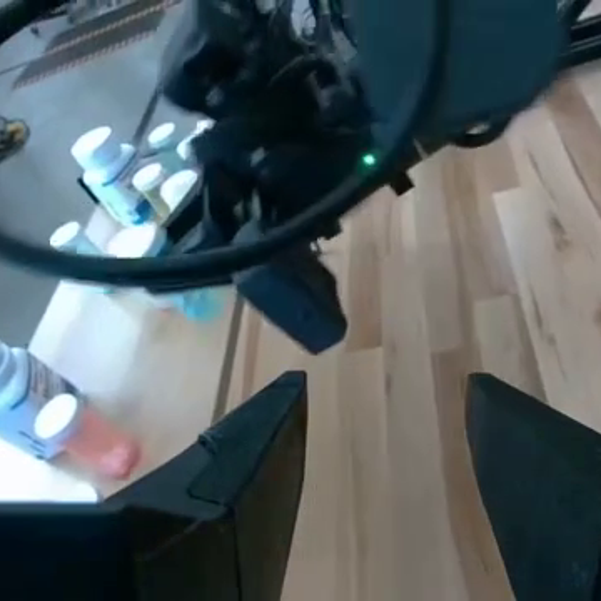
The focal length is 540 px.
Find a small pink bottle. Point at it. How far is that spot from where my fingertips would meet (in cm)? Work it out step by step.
Where the fingertips would meet: pixel (397, 399), depth: about 11.0 cm
Small pink bottle: pixel (74, 426), depth: about 29.2 cm
Forward = object depth - fingertip depth = 29.2 - 11.0 = 18.2 cm
Right of the fingertips: about -15.9 cm
Down from the fingertips: about 4.7 cm
Distance = sqrt(forward^2 + right^2 + down^2) = sqrt(18.2^2 + (-15.9)^2 + 4.7^2) = 24.6 cm
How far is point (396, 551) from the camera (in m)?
0.394
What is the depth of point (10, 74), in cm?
432.2
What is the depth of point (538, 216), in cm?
55.1
